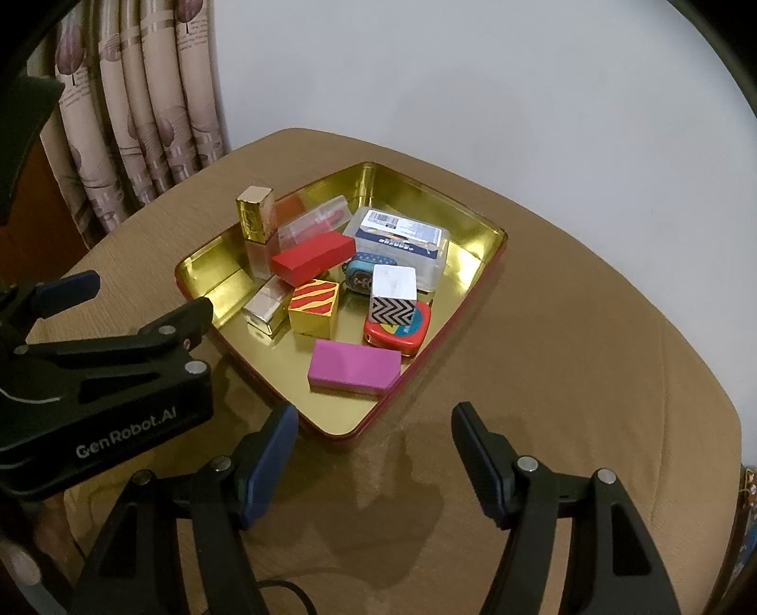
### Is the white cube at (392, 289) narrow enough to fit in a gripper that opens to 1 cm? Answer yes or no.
no

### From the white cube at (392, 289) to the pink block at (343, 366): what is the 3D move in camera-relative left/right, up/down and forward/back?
left 3.3 cm, down 5.1 cm, forward 0.1 cm

